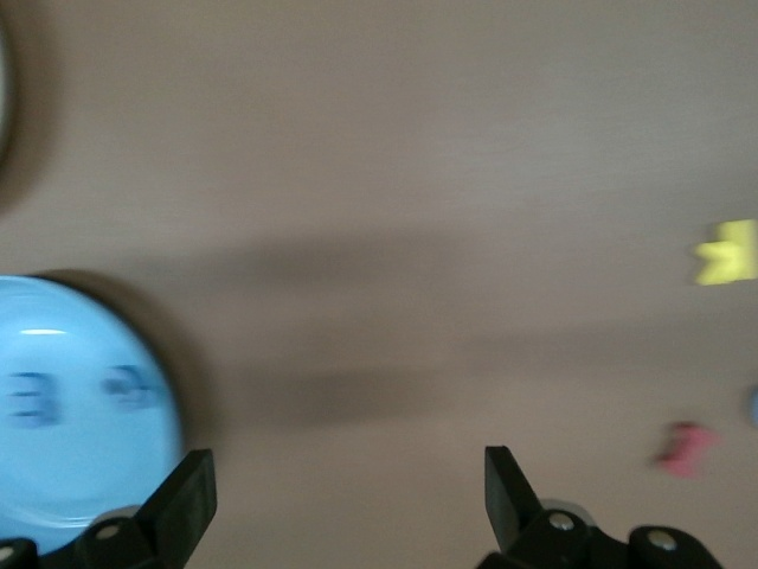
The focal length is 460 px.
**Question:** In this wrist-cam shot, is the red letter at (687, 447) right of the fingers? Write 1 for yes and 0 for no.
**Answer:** 1

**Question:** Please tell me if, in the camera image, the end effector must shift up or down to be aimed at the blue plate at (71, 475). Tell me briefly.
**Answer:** Move the hand down.

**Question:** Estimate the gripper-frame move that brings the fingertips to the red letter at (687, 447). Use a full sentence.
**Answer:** Shift 7.7 inches to the right, 1.9 inches down and 4.0 inches forward.

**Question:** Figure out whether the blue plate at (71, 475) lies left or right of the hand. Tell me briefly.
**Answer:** Left, I think.

